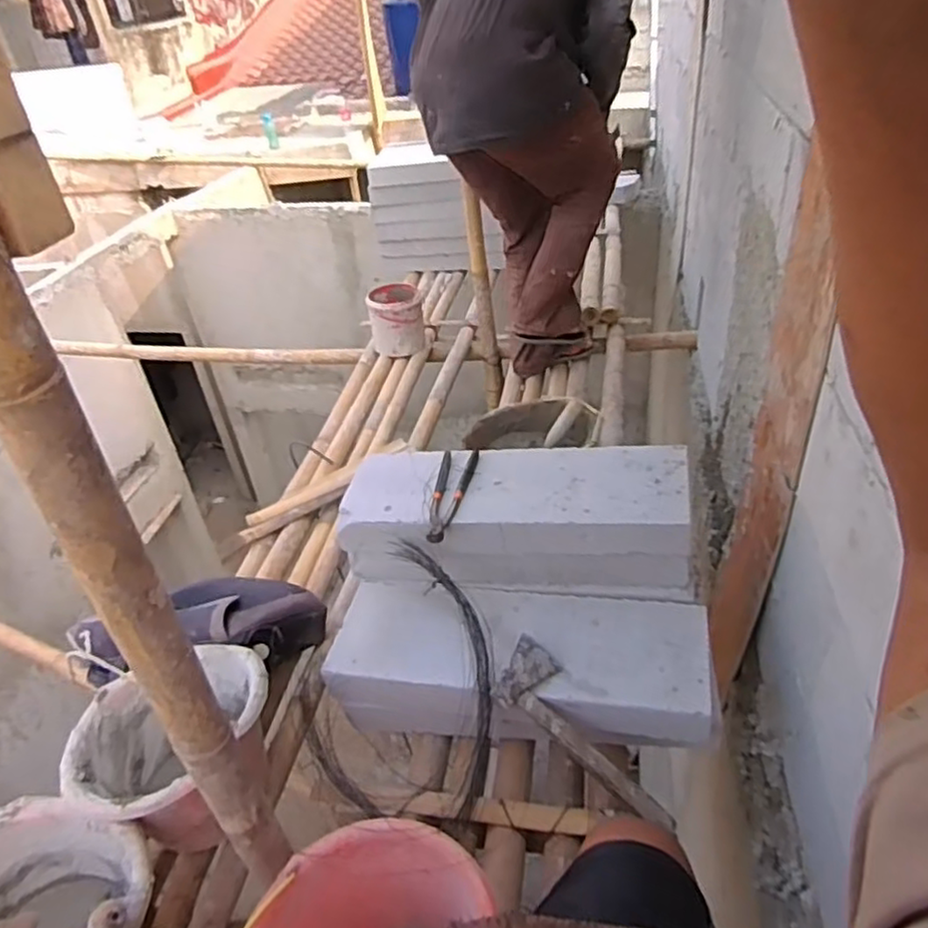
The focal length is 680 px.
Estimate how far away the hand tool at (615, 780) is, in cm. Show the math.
Opposite edges: (500, 675), (676, 827)
Actual size parallel to the image plane ~ 34.0 cm
Apparent size = sqrt((676 - 500)**2 + (827 - 675)**2) = 233 px
Distance = focal length * actual size / apparent size = 680 * 34.0 / 233 = 99.2 cm
